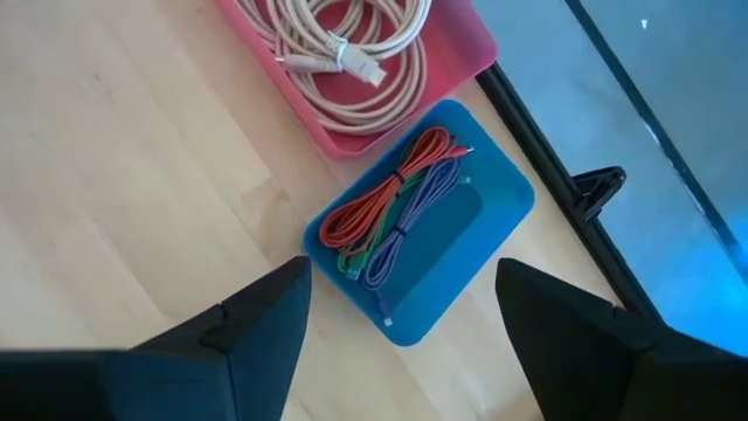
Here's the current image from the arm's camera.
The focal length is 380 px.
the blue bin seen at (465, 226) left-right relation to gripper: right
L/R of the pink bin seen at (458, 40) w.r.t. gripper: right
camera range to the pink bin seen at (458, 40): 384 mm
camera-to-blue bin seen at (465, 226) distance: 394 mm
